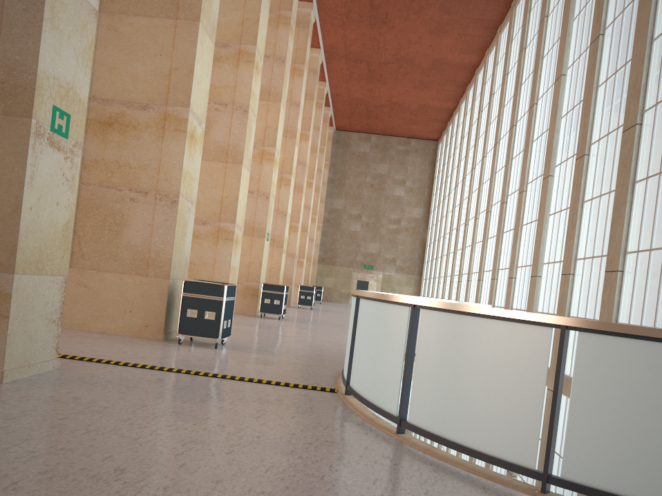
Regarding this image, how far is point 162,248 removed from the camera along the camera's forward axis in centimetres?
1471

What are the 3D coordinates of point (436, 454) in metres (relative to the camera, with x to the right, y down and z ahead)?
(1.20, 2.36, 6.83)

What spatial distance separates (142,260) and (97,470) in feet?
33.2

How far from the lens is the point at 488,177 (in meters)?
33.3

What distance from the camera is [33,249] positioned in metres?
8.49

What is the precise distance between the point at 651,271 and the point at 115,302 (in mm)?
12203

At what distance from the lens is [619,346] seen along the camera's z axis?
18.4 feet

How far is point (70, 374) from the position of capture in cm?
909

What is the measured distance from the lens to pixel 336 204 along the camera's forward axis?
62280 mm

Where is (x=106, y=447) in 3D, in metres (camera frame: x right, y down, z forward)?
(-2.16, 1.92, 5.77)

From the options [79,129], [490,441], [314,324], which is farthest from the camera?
[314,324]

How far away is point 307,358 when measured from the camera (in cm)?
1431

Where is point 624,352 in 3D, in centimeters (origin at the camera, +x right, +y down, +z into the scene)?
(271, 97, 559)

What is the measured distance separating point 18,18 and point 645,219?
41.6 ft

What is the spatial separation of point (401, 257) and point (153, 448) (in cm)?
5642

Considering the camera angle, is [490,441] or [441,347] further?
[441,347]

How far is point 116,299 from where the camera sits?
14.7 meters

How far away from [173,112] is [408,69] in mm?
31495

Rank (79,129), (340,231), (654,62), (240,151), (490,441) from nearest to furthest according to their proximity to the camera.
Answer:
(490,441), (79,129), (654,62), (240,151), (340,231)

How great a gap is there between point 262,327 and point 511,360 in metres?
15.8

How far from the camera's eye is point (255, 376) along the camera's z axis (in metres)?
10.9

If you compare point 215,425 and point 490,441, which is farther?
point 215,425

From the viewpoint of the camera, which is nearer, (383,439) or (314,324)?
(383,439)
